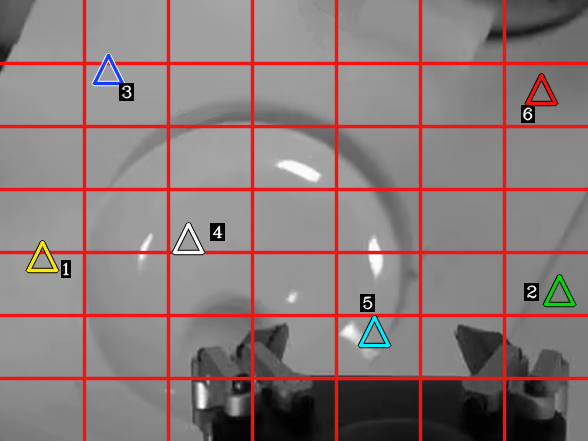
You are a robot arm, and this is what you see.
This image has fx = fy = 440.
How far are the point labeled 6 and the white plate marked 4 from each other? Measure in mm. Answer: Roughly 413mm.
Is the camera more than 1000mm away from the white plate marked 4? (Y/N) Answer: N.
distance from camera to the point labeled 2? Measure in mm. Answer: Roughly 488mm.
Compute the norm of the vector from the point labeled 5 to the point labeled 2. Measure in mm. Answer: Roughly 232mm.
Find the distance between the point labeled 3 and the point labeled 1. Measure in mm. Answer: Roughly 187mm.
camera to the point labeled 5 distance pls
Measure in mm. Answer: Roughly 473mm.
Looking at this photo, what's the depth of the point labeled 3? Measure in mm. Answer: Roughly 433mm.
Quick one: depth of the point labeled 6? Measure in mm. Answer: Roughly 462mm.
